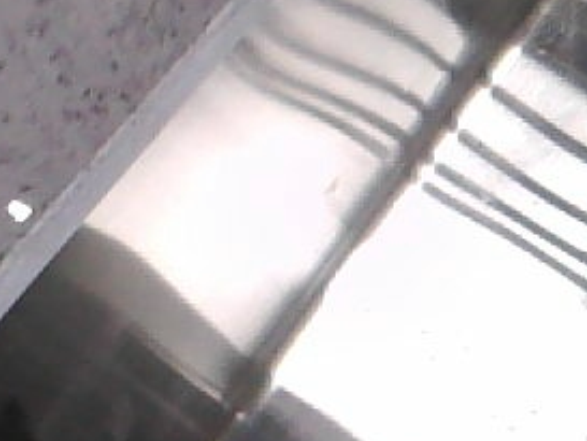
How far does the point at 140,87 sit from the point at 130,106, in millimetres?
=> 6 millimetres
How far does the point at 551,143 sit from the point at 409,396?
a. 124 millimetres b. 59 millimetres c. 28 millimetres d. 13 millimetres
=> a
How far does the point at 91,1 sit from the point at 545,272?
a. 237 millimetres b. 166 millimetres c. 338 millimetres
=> a
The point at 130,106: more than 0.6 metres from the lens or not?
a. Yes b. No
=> b
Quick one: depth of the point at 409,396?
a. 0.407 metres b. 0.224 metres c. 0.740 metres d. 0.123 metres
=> a
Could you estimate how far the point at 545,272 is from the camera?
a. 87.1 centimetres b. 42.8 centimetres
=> b
